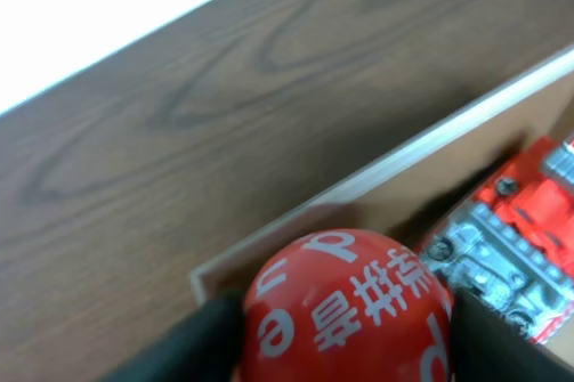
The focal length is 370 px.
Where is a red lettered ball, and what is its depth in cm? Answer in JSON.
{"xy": [348, 300], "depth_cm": 7.6}
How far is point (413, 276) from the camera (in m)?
0.085
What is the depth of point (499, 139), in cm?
16.8
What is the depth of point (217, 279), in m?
0.128
